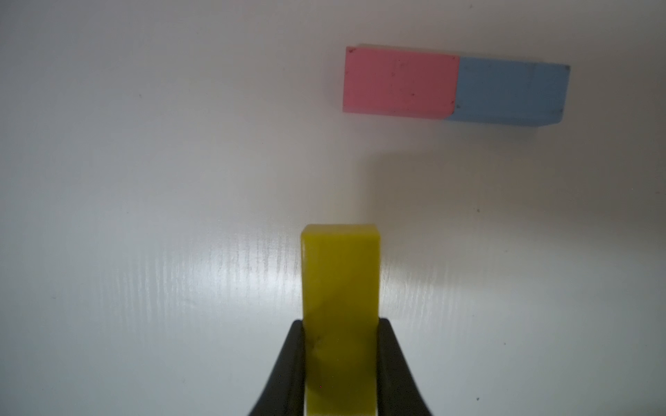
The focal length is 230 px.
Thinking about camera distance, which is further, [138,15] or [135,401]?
[135,401]

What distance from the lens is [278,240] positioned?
0.481ft

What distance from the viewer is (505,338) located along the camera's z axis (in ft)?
0.515

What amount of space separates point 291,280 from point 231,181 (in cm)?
6.9

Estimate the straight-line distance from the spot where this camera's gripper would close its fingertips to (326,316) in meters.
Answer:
0.019

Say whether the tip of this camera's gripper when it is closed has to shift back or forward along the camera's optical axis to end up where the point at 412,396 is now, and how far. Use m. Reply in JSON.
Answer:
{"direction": "back", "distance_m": 0.034}

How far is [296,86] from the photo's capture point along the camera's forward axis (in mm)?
137

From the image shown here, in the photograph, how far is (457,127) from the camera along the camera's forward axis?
14.4 cm

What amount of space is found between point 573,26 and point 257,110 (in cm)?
19.7

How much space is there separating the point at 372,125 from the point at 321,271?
0.303 ft

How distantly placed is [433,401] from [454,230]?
0.112 m

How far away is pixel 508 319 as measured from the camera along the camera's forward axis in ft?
0.511

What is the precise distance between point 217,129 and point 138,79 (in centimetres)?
5.2

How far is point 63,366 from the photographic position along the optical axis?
151mm

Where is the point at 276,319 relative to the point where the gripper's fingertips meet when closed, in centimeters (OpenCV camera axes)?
(-3.9, 1.9, 5.8)

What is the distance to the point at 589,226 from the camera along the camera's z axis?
5.97 inches

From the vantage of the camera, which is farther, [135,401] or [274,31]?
[135,401]

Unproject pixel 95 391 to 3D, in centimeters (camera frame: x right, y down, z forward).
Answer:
(-15.7, 11.4, 15.3)

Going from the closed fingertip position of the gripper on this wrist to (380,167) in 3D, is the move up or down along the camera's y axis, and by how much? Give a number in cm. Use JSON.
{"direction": "up", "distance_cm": 7.3}

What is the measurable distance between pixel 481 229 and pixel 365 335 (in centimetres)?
11.1

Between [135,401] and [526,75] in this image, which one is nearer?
[526,75]

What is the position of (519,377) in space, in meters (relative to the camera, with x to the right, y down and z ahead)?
(0.126, 0.109, 0.159)

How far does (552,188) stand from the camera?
0.489 ft

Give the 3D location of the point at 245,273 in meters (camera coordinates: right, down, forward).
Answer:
(-0.057, 0.040, 0.149)

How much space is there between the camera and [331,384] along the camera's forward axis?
0.085 meters
